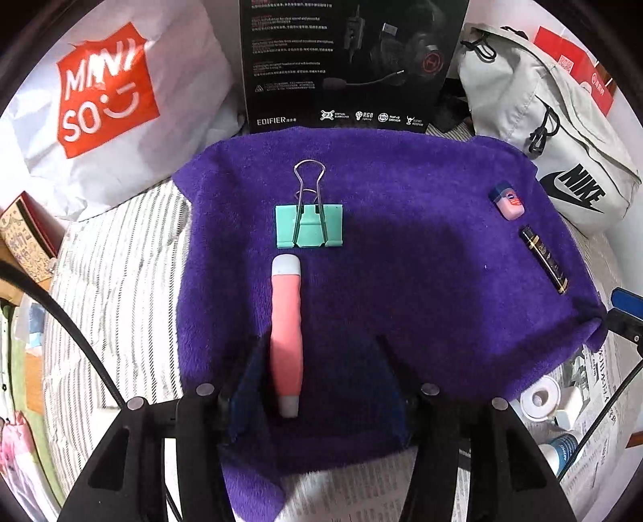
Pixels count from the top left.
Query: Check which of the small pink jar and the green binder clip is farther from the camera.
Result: the small pink jar
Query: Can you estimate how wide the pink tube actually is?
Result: 16 millimeters
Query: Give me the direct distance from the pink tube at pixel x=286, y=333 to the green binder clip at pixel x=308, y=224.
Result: 67 millimeters
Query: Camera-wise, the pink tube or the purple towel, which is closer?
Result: the pink tube
